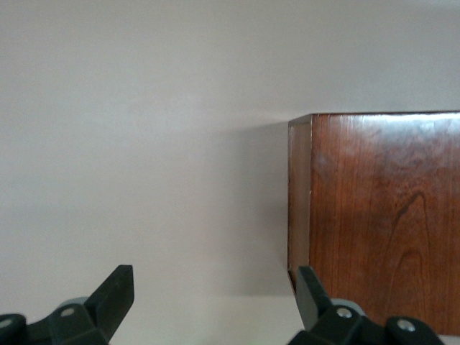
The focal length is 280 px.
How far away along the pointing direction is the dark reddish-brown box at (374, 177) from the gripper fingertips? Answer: 9 in.
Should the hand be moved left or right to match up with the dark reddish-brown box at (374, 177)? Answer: Right, I think.
